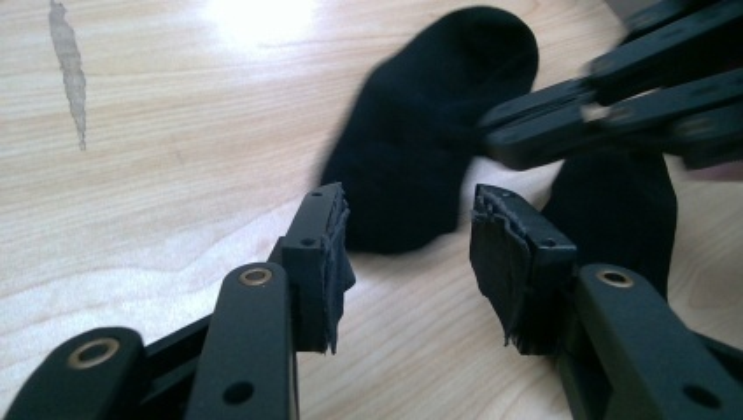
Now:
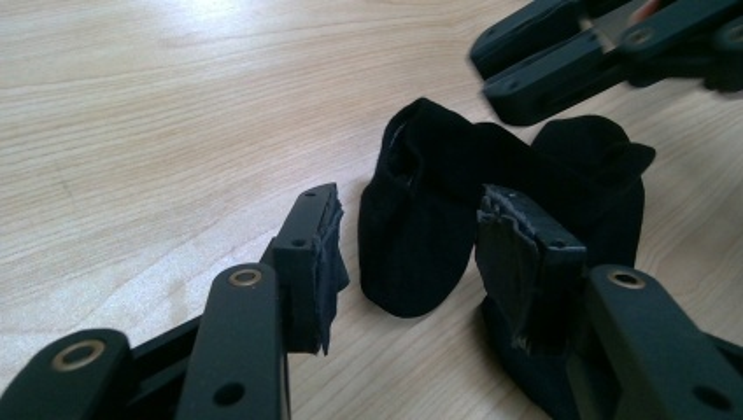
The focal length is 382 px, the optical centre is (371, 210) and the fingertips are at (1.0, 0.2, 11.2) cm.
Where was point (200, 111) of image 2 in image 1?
[287, 102]
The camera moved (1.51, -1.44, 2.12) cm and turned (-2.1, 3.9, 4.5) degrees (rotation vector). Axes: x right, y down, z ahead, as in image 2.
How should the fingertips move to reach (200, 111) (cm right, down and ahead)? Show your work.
In image 1: (287, 102)
Lens distortion: small
With the camera's turn undone = (287, 102) rotated by (2.1, -3.9, -4.5) degrees = (249, 93)
Parallax in x = 249 - 200 = 49 px
Pixels from centre = 249 - 371 = -122 px
Depth = (focal length · move right - pixels from centre · move ahead) / parallax = (382 · 1.51 - (-122) · 2.12) / 49 = (576.82 - (-258.64)) / 49 = 835.46 / 49 = 17.1 cm
Right of the camera = (x - centre x) · depth / focal length = (200 - 371) · 17.1 / 382 = -7.7 cm
Down from the camera = (y - centre y) · depth / focal length = (111 - 210) · 17.1 / 382 = -4.4 cm
From the fingertips = (right, down, depth) - fingertips = (-7.7, -4.4, 17.1) - (1.0, 0.2, 11.2) = (-8.7, -4.6, 5.9) cm
Between the fingers? no
